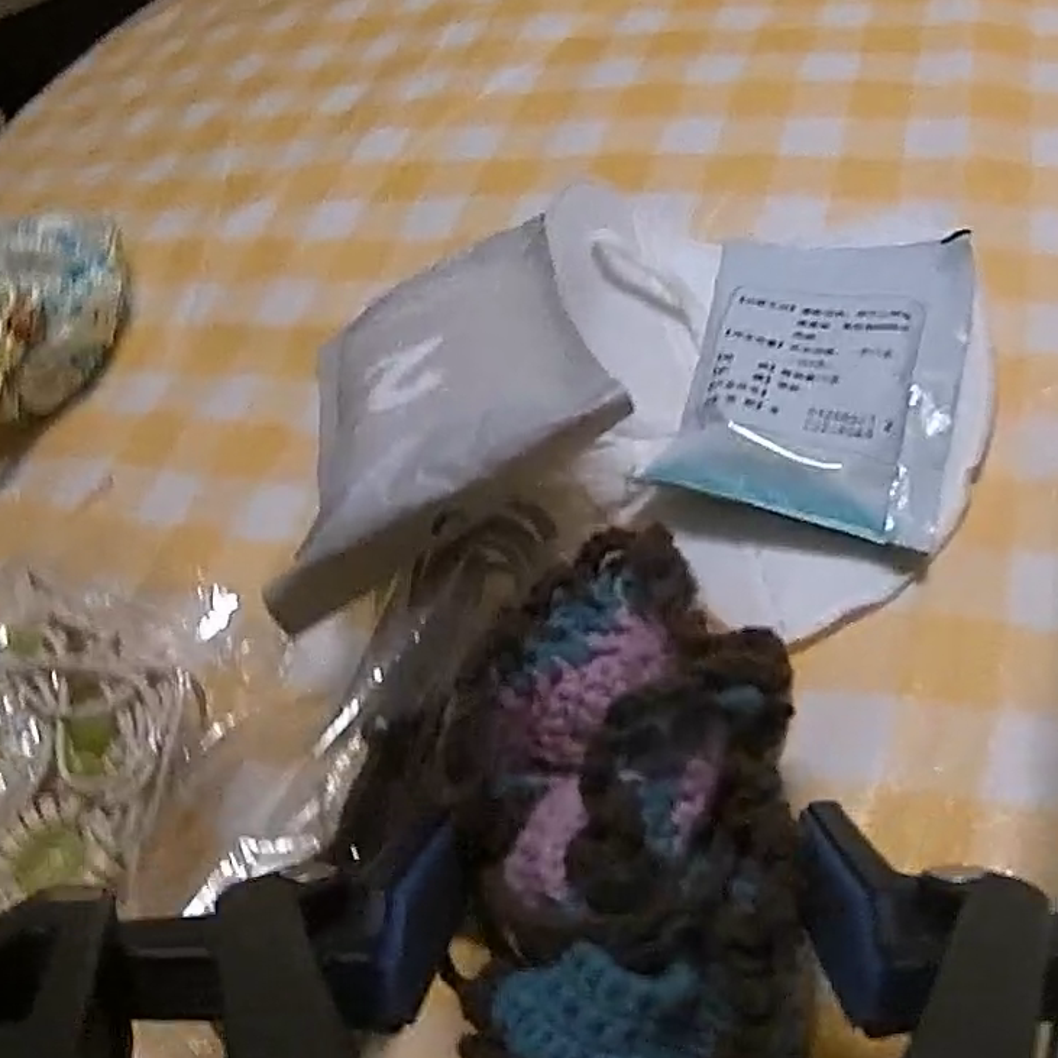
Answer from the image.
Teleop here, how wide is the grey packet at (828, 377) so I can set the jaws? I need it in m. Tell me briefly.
I'd put it at 0.062 m.

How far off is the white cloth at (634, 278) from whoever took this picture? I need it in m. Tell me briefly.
Approximately 0.286 m.

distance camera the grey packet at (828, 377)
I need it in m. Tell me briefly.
Close to 0.245 m.

